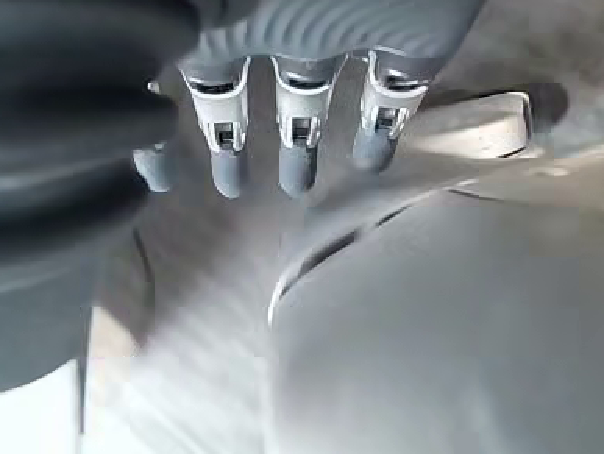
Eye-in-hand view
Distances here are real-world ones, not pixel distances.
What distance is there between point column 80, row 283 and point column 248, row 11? About 0.047 metres
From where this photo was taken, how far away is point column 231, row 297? About 0.718 metres
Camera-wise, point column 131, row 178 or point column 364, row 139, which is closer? Point column 131, row 178
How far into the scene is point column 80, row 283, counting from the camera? About 0.069 metres
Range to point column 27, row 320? About 0.064 metres
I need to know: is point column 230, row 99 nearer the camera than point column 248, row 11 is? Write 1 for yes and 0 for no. 0
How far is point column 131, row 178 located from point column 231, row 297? About 0.659 metres
